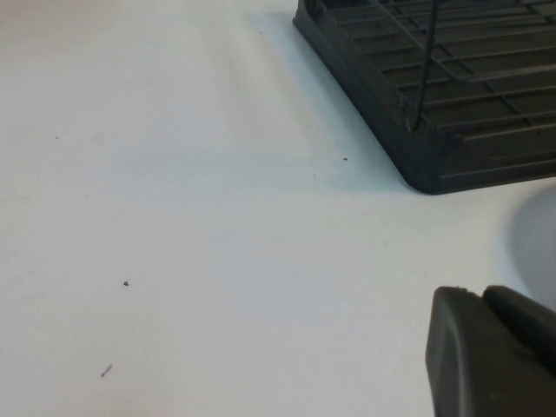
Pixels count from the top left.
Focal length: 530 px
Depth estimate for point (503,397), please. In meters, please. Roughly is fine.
Close to 0.07m.
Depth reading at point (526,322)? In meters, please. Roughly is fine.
Close to 0.10m.
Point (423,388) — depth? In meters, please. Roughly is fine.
Looks like 0.23m.
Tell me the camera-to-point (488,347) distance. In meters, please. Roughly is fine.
Looks like 0.09m.
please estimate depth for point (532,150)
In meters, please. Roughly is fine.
Approximately 0.33m.
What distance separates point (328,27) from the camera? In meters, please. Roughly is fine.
Roughly 0.45m from the viewpoint.
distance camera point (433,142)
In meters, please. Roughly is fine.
Roughly 0.32m.
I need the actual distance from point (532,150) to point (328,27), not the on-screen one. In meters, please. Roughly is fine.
They're about 0.21m apart.
